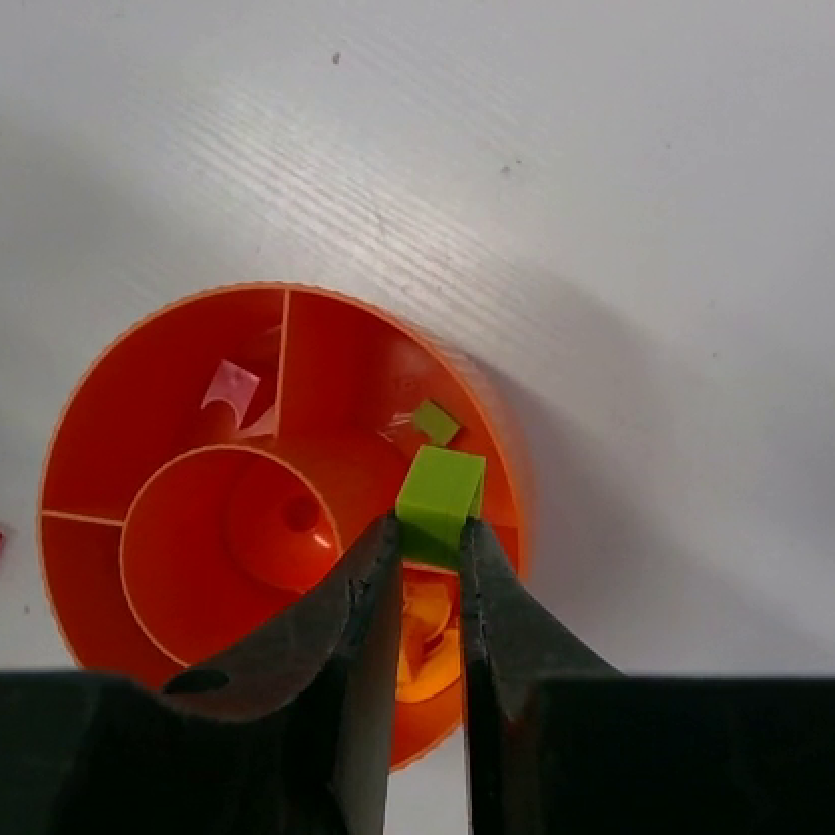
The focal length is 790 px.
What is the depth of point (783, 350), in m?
0.288
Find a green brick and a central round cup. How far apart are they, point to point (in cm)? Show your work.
Green brick: pixel (440, 486), depth ≈ 14.6 cm
Central round cup: pixel (205, 542), depth ≈ 24.0 cm
Gap in the image plane ≈ 7.7 cm
Depth gap = 24.0 - 14.6 = 9.4 cm
Total distance = √(gap in the image plane² + depth gap²) = √(7.7² + 9.4²) = 12.2 cm
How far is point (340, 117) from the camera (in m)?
0.309
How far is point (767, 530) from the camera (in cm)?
29.4
